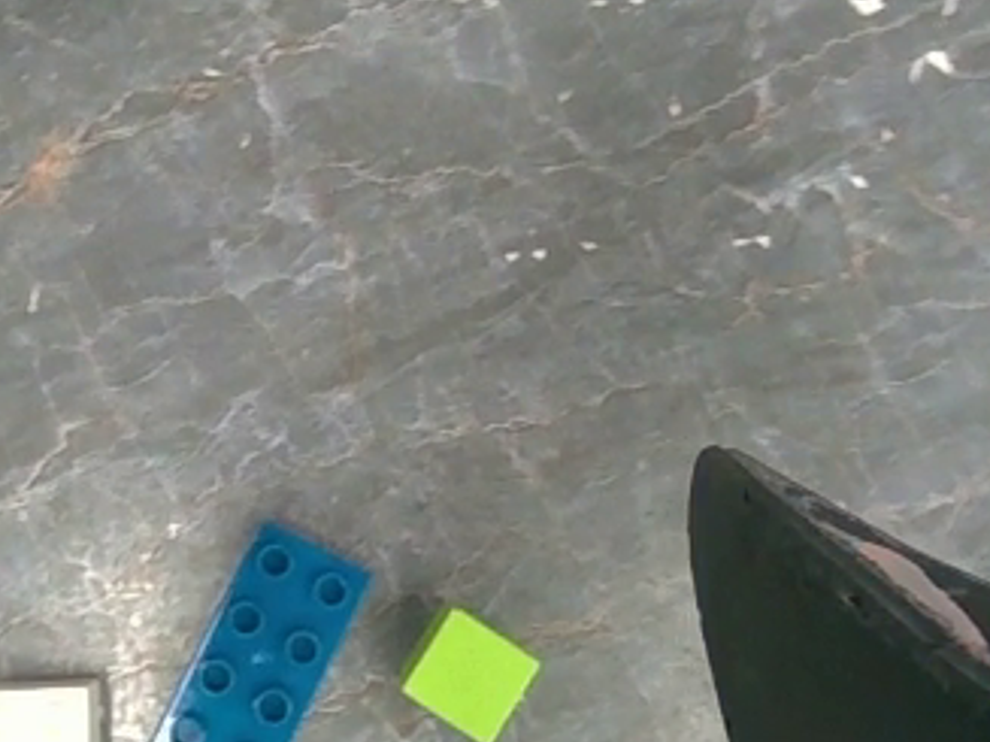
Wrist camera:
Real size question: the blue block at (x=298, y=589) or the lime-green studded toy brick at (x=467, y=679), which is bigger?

the blue block

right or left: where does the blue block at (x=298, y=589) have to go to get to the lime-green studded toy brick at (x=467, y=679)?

right

